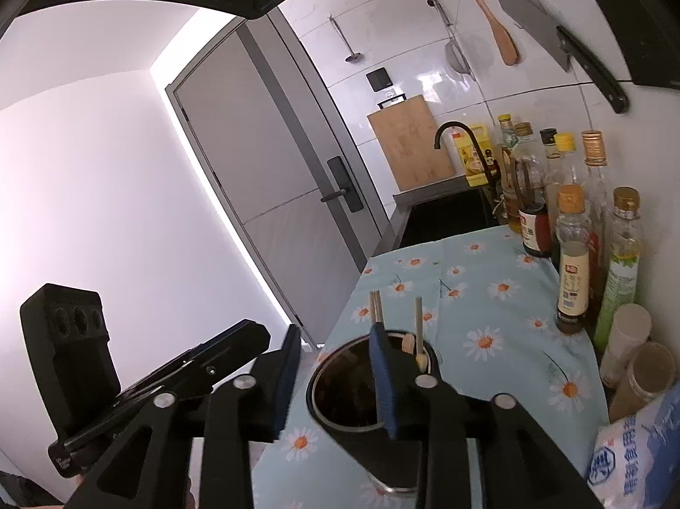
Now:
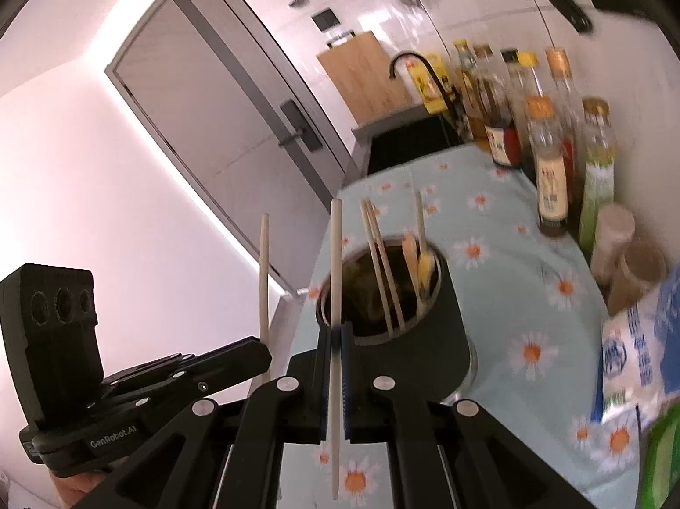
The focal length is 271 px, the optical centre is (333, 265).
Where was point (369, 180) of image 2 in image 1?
[400, 253]
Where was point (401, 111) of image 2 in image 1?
[443, 181]
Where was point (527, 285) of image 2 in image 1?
[532, 383]
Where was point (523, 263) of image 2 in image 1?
[532, 359]
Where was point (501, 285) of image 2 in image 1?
[505, 381]
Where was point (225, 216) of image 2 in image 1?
[260, 259]
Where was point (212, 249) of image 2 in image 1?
[241, 288]
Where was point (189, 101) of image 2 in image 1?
[241, 140]
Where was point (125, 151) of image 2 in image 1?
[173, 174]
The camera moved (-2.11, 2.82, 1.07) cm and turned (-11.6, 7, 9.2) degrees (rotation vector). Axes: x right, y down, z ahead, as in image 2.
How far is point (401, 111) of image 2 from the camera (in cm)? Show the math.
Match in image 1: (443, 181)
Lens distortion: too large to triangulate
Depth by eye ≈ 96.7 cm
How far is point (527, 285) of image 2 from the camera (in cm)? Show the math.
Match in image 1: (532, 383)
Lens distortion: too large to triangulate
Depth by eye ≈ 28.2 cm
